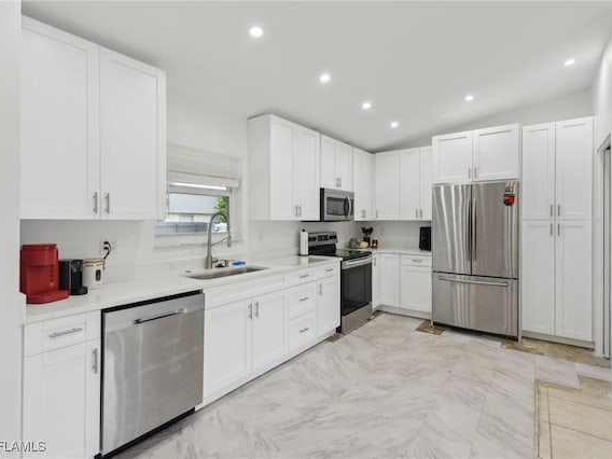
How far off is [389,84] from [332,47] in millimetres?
991

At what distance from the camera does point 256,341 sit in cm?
280

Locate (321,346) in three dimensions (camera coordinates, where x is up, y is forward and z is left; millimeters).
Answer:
(-1248, 3584, -171)

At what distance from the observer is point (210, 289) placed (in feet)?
7.89

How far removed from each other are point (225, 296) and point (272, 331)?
66cm

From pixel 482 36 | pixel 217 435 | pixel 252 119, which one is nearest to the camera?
pixel 217 435

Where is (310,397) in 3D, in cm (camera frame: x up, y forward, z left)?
(-128, 257, -4)

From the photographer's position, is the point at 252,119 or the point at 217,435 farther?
the point at 252,119

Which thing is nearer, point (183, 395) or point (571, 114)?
point (183, 395)

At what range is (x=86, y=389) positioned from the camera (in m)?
1.77

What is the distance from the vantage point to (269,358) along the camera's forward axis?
2931 millimetres

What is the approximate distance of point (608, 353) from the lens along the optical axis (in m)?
3.29

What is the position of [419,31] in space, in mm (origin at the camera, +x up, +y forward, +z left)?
(1541, 2594, -888)

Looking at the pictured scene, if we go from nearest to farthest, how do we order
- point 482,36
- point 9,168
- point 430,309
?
point 9,168 < point 482,36 < point 430,309

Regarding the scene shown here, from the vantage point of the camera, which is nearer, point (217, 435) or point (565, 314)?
point (217, 435)

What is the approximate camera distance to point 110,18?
2017 millimetres

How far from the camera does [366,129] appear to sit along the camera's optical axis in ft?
14.8

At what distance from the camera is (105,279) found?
2.42 meters

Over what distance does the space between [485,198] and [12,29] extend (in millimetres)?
4027

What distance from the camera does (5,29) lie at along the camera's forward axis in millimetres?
1217

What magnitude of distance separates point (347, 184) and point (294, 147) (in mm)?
1164

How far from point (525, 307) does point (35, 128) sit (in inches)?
183

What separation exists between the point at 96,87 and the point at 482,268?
3.96 m
